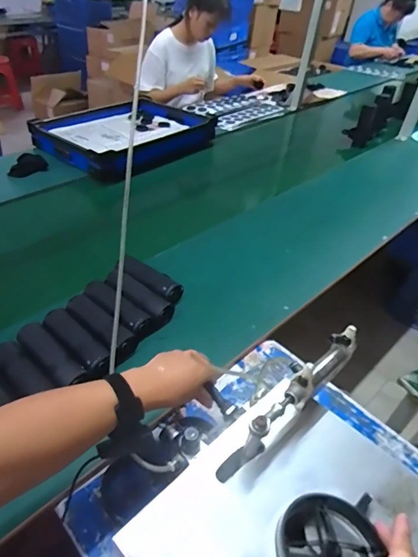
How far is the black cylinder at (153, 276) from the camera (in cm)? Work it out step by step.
Edge pixels: (124, 261), (181, 297)
Actual span ≈ 14.0 cm
Span in pixels = √((181 - 124)² + (297 - 261)²) = 67 px
Focal length ≈ 400 px
Depth = focal length × actual span / span in pixels = 400 × 14.0 / 67 = 83.6 cm
